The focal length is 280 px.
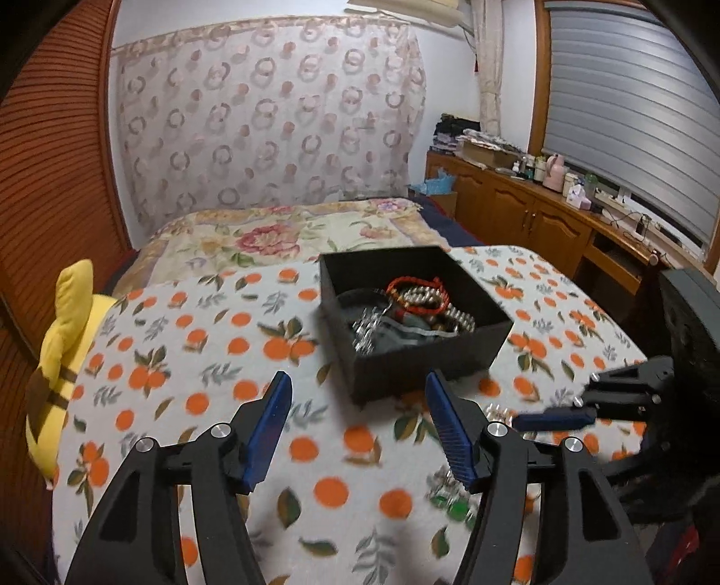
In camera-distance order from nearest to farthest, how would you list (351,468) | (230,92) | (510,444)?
(510,444) → (351,468) → (230,92)

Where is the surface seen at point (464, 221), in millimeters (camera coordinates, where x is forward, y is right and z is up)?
(1818, 752, 609)

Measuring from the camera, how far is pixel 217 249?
951 millimetres

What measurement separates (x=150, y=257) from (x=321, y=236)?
0.690 meters

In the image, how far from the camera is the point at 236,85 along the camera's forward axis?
4.205 feet

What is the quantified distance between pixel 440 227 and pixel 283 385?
1229mm

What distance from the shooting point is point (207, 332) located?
242mm

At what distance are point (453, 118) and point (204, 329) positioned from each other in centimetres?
228.3

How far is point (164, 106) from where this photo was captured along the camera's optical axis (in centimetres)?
115.0

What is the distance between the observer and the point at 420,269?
0.290 meters

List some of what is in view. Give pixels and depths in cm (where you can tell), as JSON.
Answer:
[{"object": "black open box", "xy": [428, 360], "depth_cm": 18.3}, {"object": "orange-print blanket", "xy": [203, 351], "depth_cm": 22.3}, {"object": "red cord bracelet", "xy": [416, 288]}, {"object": "yellow plush toy", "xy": [68, 342]}, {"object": "silver chain", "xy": [367, 329]}, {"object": "cluttered wooden cabinet", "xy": [540, 212], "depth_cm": 121.2}]

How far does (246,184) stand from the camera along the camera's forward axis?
69.17 inches

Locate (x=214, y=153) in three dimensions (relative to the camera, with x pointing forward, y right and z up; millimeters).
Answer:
(1529, -1013, 1072)

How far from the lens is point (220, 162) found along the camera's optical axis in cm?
158.6

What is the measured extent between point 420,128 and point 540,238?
4.464 feet

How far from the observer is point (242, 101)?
137.5 centimetres

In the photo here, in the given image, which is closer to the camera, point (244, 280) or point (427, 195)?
point (244, 280)

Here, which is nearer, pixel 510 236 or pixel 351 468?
pixel 351 468
